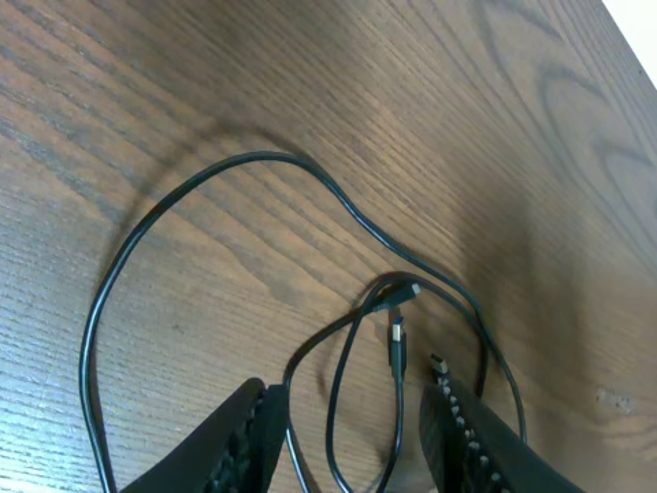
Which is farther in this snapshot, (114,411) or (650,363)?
(650,363)

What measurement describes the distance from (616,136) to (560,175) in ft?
0.31

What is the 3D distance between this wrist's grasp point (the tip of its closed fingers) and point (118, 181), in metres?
0.17

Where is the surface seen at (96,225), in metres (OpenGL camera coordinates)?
(-0.106, 0.010, -0.210)

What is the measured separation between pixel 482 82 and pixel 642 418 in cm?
46.0

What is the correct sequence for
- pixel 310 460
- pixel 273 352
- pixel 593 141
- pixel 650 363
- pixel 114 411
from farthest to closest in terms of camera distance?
1. pixel 650 363
2. pixel 593 141
3. pixel 310 460
4. pixel 273 352
5. pixel 114 411

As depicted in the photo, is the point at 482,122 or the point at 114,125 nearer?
the point at 114,125

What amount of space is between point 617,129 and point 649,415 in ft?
1.17

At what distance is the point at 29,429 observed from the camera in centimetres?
20.7

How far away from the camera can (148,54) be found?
0.694 ft

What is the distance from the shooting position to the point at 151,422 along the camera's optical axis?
0.23 metres

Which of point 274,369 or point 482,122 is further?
point 482,122

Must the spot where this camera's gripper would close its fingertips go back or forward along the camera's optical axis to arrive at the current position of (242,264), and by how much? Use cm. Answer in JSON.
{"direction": "forward", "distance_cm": 15.1}

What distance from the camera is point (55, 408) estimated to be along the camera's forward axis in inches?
8.31

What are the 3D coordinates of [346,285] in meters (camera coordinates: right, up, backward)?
(0.012, -0.024, -0.280)

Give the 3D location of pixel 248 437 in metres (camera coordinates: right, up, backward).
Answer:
(-0.014, -0.035, -0.082)

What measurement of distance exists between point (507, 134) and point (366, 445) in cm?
25.1

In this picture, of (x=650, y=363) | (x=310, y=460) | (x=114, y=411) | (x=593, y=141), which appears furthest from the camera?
(x=650, y=363)

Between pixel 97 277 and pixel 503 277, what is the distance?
0.28 m

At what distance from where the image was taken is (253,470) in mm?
87

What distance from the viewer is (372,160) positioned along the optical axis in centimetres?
27.9

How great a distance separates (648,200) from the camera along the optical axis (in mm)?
455

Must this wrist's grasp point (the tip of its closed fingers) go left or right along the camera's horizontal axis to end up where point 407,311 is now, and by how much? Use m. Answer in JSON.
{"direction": "right", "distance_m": 0.050}

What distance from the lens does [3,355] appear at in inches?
7.83

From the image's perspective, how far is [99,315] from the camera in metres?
0.21

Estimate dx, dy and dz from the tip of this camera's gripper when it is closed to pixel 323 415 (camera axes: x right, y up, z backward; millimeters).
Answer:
(-7, -74, -189)

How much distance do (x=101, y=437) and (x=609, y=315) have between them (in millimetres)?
459
